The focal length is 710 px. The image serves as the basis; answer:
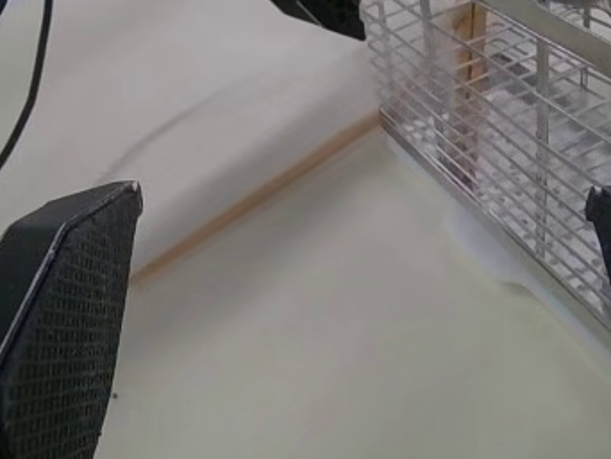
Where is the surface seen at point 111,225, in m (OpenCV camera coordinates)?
(-0.025, 0.000, 0.088)

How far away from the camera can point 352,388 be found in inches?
11.65

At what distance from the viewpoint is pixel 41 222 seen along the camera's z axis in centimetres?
7.7

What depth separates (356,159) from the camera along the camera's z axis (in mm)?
399

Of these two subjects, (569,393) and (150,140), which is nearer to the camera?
(569,393)

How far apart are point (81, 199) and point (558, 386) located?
23.6cm

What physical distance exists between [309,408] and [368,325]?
4.7cm

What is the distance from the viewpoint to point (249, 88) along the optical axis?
0.47 m

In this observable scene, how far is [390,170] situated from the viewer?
1.271 feet

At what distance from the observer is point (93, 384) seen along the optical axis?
0.08 meters

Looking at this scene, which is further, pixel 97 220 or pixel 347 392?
pixel 347 392

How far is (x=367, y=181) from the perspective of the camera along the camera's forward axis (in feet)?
1.26

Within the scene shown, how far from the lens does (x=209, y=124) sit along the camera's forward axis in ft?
1.48

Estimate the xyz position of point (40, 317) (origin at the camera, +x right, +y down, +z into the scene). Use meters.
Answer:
(-0.025, 0.008, 0.066)

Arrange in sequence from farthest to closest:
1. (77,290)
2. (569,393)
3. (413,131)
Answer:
(413,131) > (569,393) > (77,290)

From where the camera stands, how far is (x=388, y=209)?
0.37 metres

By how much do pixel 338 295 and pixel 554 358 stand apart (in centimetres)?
9.6

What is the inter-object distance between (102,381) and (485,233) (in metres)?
0.28

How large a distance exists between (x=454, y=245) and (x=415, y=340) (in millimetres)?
57

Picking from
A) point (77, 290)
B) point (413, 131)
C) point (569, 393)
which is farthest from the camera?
point (413, 131)

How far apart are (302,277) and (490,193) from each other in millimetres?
98

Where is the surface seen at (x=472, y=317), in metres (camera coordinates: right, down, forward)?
(0.070, 0.037, 0.310)
